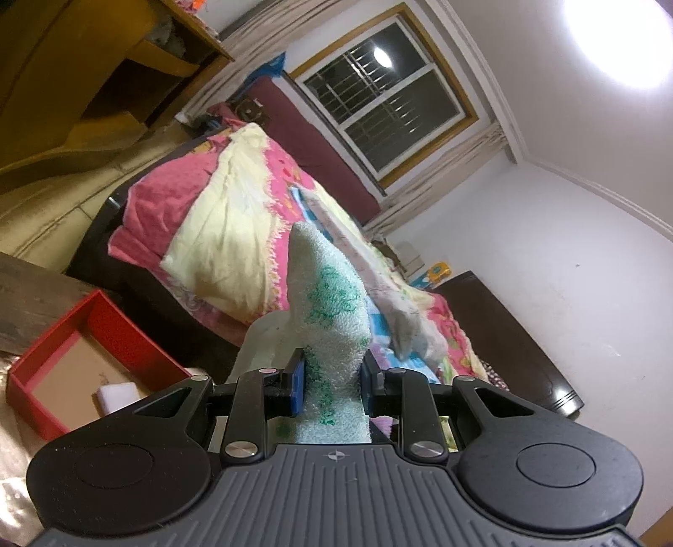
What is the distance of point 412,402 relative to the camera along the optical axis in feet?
0.267

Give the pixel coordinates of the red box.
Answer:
(55, 361)

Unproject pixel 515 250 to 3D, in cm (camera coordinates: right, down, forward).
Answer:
(155.4, -29.2, 242.1)

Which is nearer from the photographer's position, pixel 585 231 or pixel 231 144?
pixel 231 144

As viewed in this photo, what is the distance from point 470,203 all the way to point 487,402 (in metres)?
3.475

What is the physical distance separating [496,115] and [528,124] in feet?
1.205

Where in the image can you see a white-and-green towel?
[329, 302]

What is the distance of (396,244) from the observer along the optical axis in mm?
3427

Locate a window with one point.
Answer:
(386, 104)

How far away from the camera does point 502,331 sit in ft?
6.428

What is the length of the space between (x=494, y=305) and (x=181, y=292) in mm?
2244

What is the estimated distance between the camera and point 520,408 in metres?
0.072

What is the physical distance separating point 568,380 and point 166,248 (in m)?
2.160

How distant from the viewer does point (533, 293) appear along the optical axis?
2.084 m

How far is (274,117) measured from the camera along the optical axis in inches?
91.30

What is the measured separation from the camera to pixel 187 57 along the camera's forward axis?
2.919ft

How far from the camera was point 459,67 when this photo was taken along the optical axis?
247.6 cm

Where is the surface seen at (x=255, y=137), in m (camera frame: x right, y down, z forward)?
(-0.354, -0.640, 1.233)

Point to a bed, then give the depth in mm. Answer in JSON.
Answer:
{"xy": [235, 210], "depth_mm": 496}

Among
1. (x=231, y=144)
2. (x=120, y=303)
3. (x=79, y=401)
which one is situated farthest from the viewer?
(x=231, y=144)

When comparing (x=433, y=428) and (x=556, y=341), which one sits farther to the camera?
(x=556, y=341)
